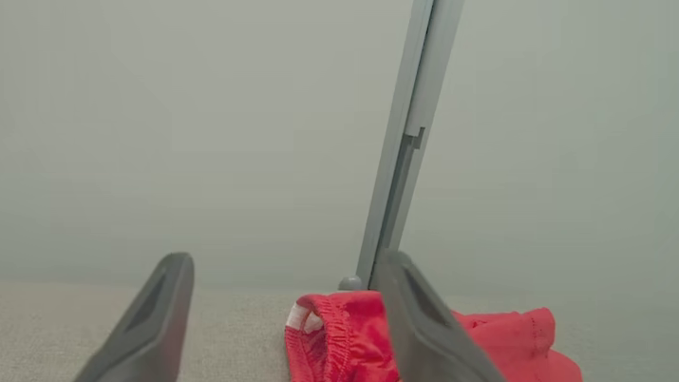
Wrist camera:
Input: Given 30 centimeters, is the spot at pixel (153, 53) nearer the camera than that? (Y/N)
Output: N
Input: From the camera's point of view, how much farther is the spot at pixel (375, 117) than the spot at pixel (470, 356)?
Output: 66.3 centimeters
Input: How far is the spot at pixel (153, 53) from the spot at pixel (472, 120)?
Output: 49.7 centimeters
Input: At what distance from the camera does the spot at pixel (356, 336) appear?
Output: 31.5 centimeters
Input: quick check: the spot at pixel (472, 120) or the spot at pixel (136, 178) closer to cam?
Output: the spot at pixel (136, 178)
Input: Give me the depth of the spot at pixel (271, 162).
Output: 70.1 centimeters
